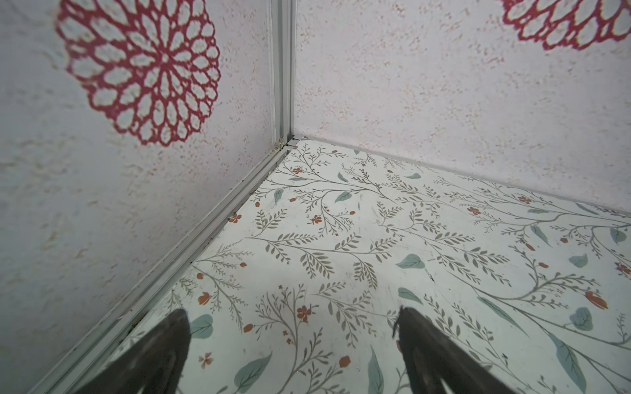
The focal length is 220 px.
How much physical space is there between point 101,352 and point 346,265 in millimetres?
241

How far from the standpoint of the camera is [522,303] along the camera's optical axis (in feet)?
0.711

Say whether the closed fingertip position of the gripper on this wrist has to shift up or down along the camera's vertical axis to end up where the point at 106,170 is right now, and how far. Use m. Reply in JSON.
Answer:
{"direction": "up", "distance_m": 0.072}

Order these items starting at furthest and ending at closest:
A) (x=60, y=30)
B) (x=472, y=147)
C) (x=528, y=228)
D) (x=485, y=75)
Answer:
(x=472, y=147) → (x=485, y=75) → (x=528, y=228) → (x=60, y=30)

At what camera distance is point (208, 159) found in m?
0.332

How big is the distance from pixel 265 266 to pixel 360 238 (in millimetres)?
118

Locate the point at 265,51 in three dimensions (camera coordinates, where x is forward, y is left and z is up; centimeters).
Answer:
(38.9, 5.7, 23.6)

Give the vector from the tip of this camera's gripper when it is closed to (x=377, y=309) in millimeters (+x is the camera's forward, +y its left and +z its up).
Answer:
(116, -76, -51)

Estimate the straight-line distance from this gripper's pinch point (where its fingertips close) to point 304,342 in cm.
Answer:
11.7

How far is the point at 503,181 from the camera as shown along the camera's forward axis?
39.1 cm

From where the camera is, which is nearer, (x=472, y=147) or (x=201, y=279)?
(x=201, y=279)

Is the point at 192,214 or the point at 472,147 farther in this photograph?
the point at 472,147

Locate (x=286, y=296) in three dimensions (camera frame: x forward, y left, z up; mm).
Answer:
(218, 11, -94)

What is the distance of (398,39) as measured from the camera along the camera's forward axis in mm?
349

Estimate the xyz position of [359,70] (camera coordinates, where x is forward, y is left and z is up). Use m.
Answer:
(0.394, -0.109, 0.208)

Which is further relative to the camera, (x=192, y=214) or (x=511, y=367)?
(x=192, y=214)

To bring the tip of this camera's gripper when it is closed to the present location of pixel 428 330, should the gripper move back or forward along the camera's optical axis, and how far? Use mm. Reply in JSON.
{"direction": "back", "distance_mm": 20}

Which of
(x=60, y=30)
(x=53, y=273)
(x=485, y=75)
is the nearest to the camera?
(x=60, y=30)

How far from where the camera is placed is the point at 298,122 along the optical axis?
0.499m

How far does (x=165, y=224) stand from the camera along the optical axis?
290 mm

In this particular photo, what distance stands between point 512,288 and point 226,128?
15.78 inches

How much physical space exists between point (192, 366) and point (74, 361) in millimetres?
130

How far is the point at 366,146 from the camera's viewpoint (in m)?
0.463

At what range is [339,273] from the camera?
0.237 meters

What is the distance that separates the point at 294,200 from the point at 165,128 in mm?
179

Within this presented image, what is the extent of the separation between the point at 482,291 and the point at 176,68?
1.295 feet

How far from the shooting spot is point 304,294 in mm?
220
